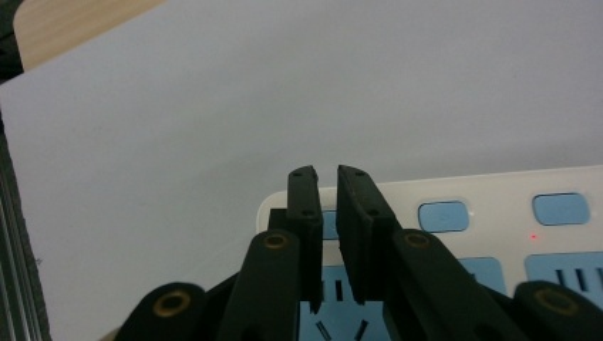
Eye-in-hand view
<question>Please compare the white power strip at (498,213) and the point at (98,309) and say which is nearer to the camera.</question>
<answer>white power strip at (498,213)</answer>
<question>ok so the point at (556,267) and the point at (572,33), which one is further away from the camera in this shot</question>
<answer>point at (572,33)</answer>
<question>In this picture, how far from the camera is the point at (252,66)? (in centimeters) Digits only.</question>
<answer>18.2</answer>
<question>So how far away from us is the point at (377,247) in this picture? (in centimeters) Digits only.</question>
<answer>7.5</answer>
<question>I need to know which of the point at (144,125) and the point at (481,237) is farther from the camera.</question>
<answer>point at (144,125)</answer>
